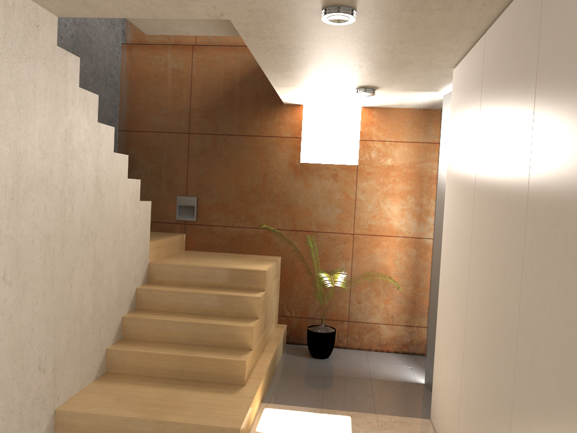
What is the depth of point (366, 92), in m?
4.316
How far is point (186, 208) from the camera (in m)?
5.360
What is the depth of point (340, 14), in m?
2.515
